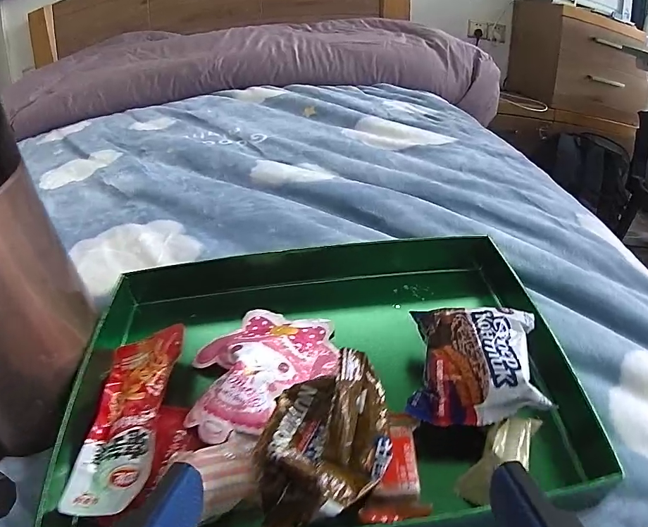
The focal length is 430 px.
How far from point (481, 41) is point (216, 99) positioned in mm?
1241

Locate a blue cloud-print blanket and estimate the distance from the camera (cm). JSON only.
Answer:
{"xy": [360, 175], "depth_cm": 51.6}

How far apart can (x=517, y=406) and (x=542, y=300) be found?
0.455ft

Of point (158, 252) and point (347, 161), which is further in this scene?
point (347, 161)

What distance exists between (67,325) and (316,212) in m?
0.258

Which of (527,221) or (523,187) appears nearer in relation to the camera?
(527,221)

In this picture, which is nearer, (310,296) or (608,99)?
(310,296)

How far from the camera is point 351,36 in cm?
110.0

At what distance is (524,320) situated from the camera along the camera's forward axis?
0.764ft

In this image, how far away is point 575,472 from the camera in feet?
0.613

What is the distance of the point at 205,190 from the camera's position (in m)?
0.488

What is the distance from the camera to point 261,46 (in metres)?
1.056

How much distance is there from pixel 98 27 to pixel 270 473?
189.3 centimetres

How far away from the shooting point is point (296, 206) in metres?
0.442

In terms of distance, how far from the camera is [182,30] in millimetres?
1478

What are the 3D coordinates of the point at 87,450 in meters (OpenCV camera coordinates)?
(-0.141, 0.102, 0.209)

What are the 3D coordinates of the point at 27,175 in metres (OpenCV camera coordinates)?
(-0.180, -0.064, 0.219)

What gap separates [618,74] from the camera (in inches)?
50.14
